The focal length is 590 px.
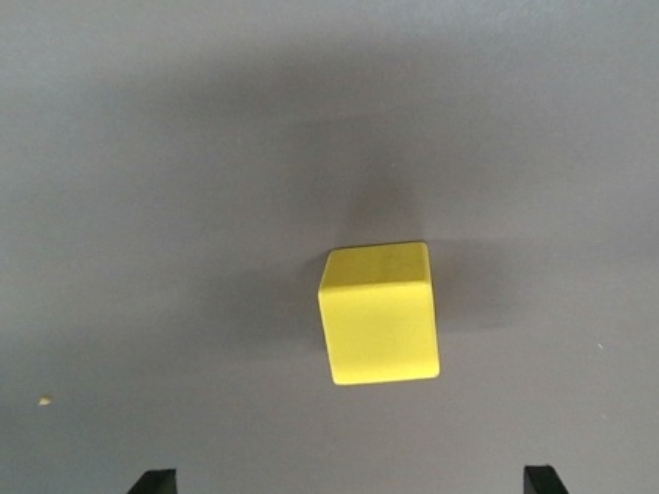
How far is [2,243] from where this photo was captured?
0.32 metres

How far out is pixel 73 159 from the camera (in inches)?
11.90

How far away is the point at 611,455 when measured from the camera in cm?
32.8

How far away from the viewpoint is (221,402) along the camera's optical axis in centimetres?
34.4

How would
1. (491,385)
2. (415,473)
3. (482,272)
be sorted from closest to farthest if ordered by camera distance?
1. (482,272)
2. (491,385)
3. (415,473)

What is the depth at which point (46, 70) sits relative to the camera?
0.29 meters

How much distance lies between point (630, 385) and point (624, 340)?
0.03 m

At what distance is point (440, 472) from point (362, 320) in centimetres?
14.0

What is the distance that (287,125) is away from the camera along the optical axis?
0.931 ft

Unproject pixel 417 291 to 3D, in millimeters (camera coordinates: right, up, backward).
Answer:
(39, -20, -256)

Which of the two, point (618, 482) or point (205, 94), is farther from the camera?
point (618, 482)

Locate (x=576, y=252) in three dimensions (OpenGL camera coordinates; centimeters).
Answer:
(12.6, -0.3, -28.8)

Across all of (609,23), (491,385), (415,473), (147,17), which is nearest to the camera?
(609,23)

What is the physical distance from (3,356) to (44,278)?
0.06 meters

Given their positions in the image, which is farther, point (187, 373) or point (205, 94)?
point (187, 373)

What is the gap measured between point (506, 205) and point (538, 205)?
16mm

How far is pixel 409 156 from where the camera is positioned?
11.10 inches

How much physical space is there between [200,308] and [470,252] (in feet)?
0.48

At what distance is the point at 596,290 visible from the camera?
29.4 cm

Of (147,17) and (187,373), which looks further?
(187,373)

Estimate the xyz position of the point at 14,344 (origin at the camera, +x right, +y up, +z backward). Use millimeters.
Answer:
(-176, -55, -345)

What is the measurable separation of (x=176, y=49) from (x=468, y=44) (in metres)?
0.13

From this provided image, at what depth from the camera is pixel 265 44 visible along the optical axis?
0.893ft
